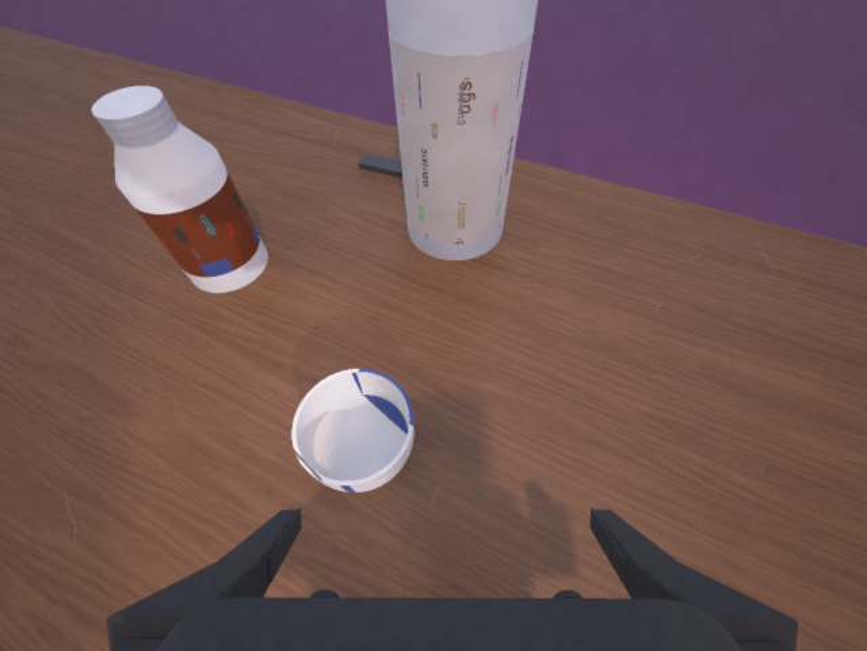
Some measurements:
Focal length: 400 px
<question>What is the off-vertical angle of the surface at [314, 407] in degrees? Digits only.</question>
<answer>4</answer>
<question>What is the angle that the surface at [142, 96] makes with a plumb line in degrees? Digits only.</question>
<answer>90</answer>
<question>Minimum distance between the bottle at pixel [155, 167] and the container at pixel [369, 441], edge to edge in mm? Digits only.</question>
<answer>108</answer>
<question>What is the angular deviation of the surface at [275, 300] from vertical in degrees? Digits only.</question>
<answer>90</answer>
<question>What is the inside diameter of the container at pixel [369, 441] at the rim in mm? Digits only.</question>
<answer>50</answer>
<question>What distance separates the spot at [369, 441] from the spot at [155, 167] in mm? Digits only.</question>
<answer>166</answer>
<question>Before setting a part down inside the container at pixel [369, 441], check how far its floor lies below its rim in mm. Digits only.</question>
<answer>21</answer>
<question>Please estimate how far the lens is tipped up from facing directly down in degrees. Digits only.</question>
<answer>35</answer>
